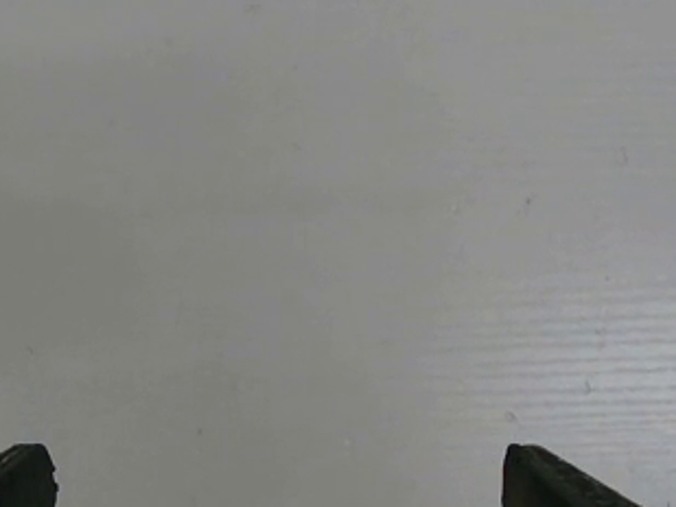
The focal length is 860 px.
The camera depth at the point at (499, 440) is 253mm.
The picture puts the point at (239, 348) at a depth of 268mm.
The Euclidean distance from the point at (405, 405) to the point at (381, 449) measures 15mm.
